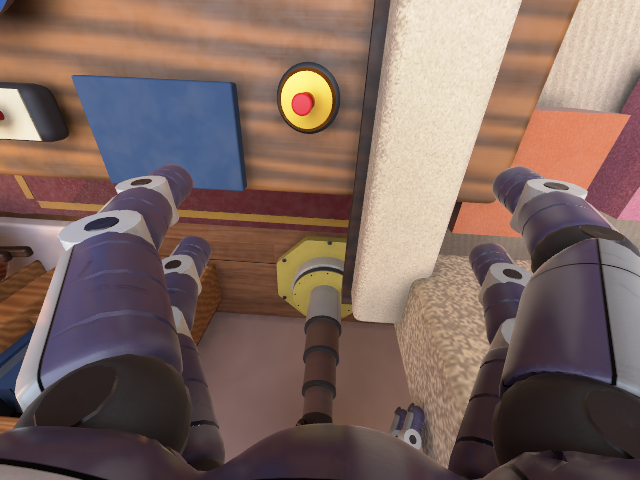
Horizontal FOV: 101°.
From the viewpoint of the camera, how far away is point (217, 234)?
57.02 inches

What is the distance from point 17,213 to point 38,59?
1.578 meters

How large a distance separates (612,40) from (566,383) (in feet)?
2.598

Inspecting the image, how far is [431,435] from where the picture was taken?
0.374m

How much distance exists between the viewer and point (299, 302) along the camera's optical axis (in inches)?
57.29

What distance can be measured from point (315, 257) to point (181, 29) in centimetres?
112.4

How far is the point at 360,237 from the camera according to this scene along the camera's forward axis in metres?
0.521

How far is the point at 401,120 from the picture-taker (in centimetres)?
36.1

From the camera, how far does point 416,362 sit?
17.73 inches

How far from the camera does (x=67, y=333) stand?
2.38 inches

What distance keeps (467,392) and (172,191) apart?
37.3 cm

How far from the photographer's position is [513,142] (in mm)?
459

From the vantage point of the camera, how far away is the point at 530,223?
4.89 inches

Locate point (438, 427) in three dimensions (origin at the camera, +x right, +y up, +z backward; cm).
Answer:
(15.8, -25.0, -35.4)

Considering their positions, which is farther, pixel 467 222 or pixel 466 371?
pixel 467 222

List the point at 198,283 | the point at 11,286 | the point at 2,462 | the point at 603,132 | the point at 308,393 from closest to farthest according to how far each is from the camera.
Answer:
the point at 2,462, the point at 198,283, the point at 603,132, the point at 308,393, the point at 11,286

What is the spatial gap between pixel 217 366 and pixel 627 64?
1798 mm

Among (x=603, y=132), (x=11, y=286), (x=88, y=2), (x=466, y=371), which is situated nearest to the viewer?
(x=466, y=371)

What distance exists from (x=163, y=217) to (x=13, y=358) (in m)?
1.575

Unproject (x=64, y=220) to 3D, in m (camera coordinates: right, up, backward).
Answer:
(-1.406, 0.107, -1.461)

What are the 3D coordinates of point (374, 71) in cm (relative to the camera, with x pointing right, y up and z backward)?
(8.2, 25.5, -40.1)

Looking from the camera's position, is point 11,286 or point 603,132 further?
point 11,286

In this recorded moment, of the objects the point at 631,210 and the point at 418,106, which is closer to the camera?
the point at 418,106
